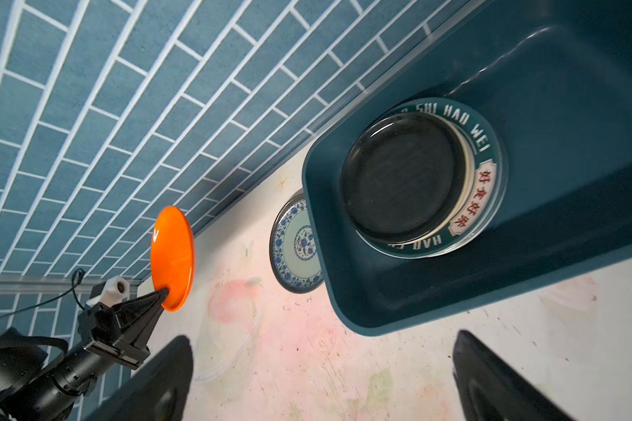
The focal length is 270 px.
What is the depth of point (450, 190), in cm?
27.4
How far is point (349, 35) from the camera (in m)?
0.391
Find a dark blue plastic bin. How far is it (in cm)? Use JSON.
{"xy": [570, 57], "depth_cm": 28.1}
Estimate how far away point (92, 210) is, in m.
0.551
